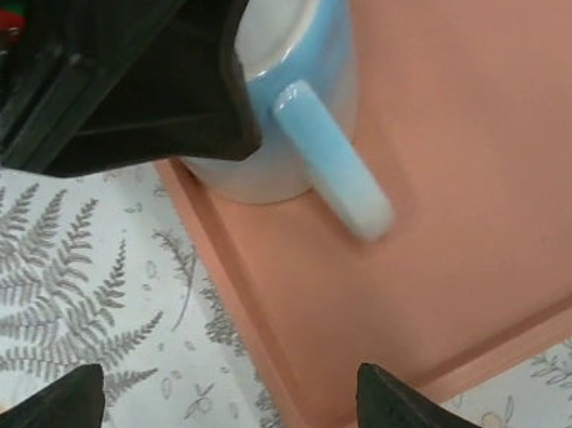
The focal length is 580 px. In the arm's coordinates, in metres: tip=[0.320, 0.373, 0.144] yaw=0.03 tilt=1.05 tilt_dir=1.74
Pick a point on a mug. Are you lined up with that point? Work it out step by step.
Mug: at (277, 102)
Spot straight below the gripper: (282, 384)
Gap right in the picture: about 0.010 m
Gap up in the picture: about 0.086 m
Picture right, in the arm's axes = (cos(yaw), sin(yaw)) = (cos(0.03), sin(0.03)) = (1.000, 0.030)
Picture up, in the arm's axes = (-sin(yaw), cos(yaw)) = (-0.030, 1.000)
Move = gap right * picture right + gap up * picture up = 0.010 * (1.000, 0.030) + 0.086 * (-0.030, 1.000) = (0.007, 0.086) m
Goal = tip + move = (0.320, 0.373) + (0.007, 0.086) = (0.327, 0.459) m
Distance to move = sqrt(0.007^2 + 0.086^2) = 0.086 m
Lined up (within 0.02 m)? 0.086 >= 0.02, so no
